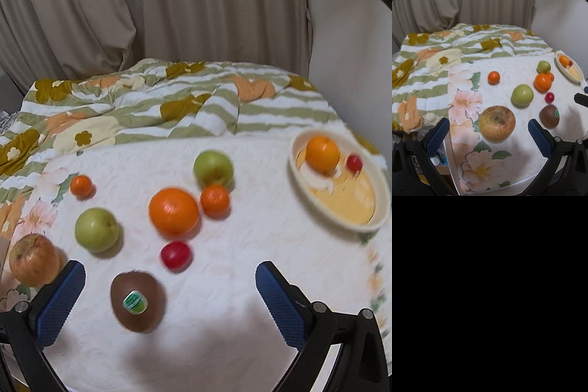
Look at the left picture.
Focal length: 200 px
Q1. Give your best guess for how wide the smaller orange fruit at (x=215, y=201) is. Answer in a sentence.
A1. It's about 0.036 metres across.

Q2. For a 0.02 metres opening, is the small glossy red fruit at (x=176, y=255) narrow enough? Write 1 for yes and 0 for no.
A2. 0

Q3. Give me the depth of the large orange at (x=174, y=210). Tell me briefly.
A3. Roughly 0.213 metres from the viewpoint.

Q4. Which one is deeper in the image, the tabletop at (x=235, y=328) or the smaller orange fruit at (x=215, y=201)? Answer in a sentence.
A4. The more distant is the smaller orange fruit.

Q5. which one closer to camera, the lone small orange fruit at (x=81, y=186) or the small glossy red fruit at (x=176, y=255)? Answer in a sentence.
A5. The small glossy red fruit is closer to the camera.

